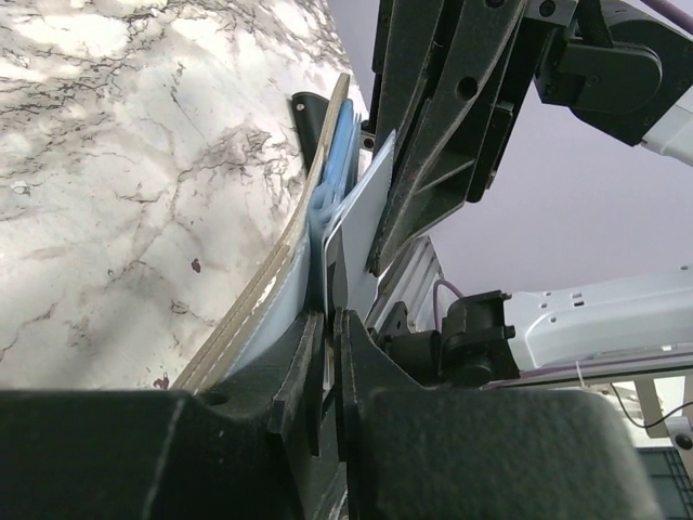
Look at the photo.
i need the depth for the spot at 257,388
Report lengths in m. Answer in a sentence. The spot at 257,388 sits 0.079 metres from the camera.
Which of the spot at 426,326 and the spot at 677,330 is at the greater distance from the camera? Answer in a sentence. Comparing how far the spot at 426,326 and the spot at 677,330 are from the camera, the farther is the spot at 426,326.
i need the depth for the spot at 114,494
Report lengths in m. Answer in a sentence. The depth of the spot at 114,494 is 0.032 metres.
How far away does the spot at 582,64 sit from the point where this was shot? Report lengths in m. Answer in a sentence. The spot at 582,64 has a depth from the camera of 0.212 metres.
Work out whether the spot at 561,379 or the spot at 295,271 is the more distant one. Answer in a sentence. Out of the spot at 561,379 and the spot at 295,271, the one further from the camera is the spot at 561,379.
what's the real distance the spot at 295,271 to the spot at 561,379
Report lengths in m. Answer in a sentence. The actual distance between the spot at 295,271 and the spot at 561,379 is close to 0.734 metres.
